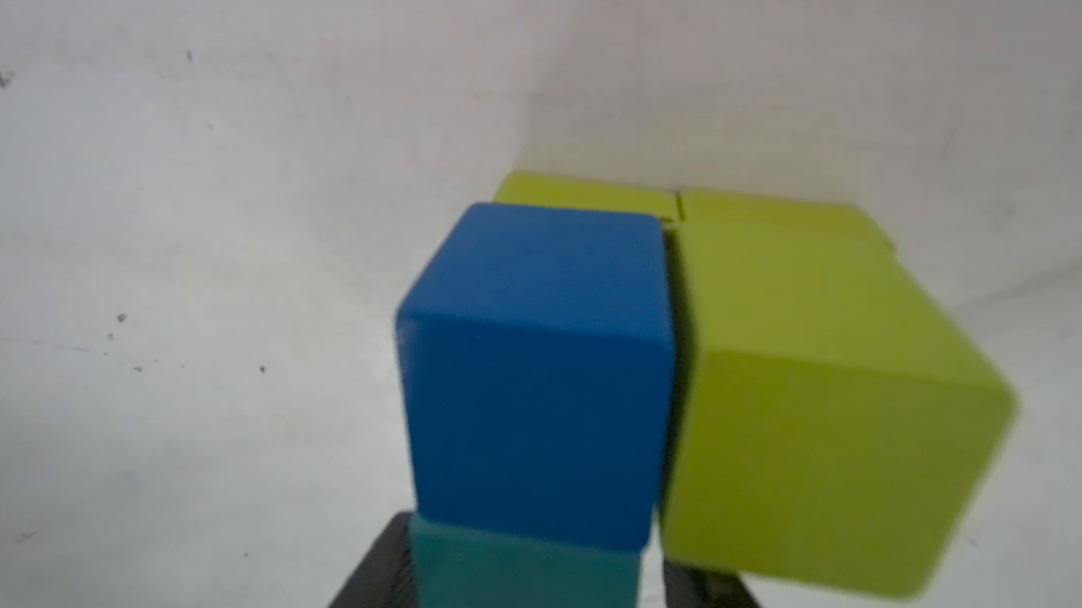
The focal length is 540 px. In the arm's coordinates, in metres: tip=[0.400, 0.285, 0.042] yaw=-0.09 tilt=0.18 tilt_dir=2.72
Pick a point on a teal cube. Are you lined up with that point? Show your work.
Teal cube: at (527, 605)
Going straight down, the gripper lands at: (535, 546)
Gap right in the image ≈ 0.002 m
Gap up in the image ≈ 0.012 m (as if seen from straight overhead; perspective puts the point's pixel below the landing spot)
Image right, in the arm's axes = (cos(yaw), sin(yaw)) = (cos(-0.09), sin(-0.09)) = (0.996, -0.090)
Image up, in the arm's axes = (-sin(yaw), cos(yaw)) = (0.090, 0.996)
Move = gap right × image right + gap up × image up = 0.002 × (0.996, -0.090) + 0.012 × (0.090, 0.996) = (0.003, 0.012) m
Goal = tip + move = (0.400, 0.285) + (0.003, 0.012) = (0.403, 0.297) m
Length of the move = √(0.003² + 0.012²) = 0.012 m
Lined up (within 0.02 m)? 0.012 < 0.02, so yes
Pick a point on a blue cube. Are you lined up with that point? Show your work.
Blue cube: at (539, 364)
Going straight down, the gripper lands at: (535, 546)
Gap right in the image ≈ 0.004 m
Gap up in the image ≈ 0.050 m
Image right, in the arm's axes = (cos(yaw), sin(yaw)) = (cos(-0.09), sin(-0.09)) = (0.996, -0.090)
Image up, in the arm's axes = (-sin(yaw), cos(yaw)) = (0.090, 0.996)
Move = gap right × image right + gap up × image up = 0.004 × (0.996, -0.090) + 0.050 × (0.090, 0.996) = (0.008, 0.049) m
Goal = tip + move = (0.400, 0.285) + (0.008, 0.049) = (0.408, 0.334) m
Length of the move = √(0.008² + 0.049²) = 0.050 m
Lined up (within 0.02 m)? 0.050 ≥ 0.02, so no
